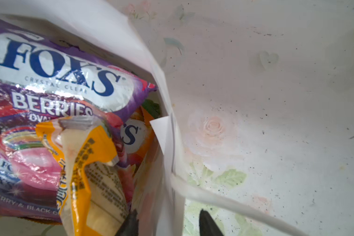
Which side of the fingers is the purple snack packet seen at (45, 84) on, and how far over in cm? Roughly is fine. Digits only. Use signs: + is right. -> -8
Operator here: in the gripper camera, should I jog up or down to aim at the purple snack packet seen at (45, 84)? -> up
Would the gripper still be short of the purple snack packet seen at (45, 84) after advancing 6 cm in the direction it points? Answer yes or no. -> No
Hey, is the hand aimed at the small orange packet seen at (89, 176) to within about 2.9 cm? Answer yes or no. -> No
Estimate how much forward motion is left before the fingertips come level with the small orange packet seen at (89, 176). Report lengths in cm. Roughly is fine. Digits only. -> 1
